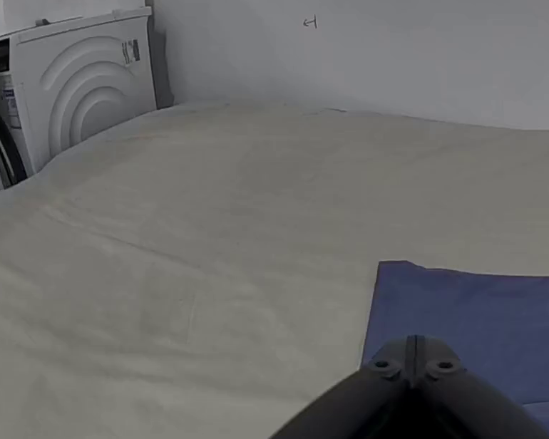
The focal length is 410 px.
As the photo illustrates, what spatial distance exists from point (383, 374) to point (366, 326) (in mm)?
353

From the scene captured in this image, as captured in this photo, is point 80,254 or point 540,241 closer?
point 540,241

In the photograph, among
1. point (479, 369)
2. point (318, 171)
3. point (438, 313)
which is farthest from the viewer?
point (318, 171)

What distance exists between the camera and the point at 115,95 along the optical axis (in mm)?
1284

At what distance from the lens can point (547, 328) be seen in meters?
0.359

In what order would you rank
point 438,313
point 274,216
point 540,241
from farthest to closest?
point 274,216 > point 540,241 > point 438,313

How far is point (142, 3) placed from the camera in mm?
1337

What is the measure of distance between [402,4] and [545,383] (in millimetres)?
1036

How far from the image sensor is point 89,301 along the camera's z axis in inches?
20.46

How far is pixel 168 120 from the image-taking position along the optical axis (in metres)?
1.158

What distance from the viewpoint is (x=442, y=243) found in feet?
1.715

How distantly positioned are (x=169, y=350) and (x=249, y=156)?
0.519 m

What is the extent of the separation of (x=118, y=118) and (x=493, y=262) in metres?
1.240

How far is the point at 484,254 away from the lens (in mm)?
486

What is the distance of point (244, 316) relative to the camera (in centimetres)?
47.2

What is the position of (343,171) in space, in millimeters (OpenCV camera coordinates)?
(131, -92, 764)

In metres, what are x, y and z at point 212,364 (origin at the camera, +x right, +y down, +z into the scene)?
(-0.071, 0.151, 0.417)

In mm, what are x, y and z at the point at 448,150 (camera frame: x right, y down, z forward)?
(372, -148, 807)

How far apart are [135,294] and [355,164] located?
0.481 metres

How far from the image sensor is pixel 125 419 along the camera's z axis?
0.366m

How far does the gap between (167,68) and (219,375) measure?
1.403 m

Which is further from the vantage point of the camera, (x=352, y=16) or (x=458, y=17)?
(x=352, y=16)

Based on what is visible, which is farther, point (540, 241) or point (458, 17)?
point (458, 17)
